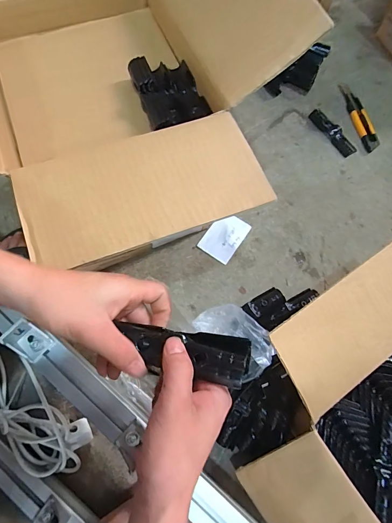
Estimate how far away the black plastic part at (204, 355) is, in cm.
28.7
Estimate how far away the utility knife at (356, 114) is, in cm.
73.3
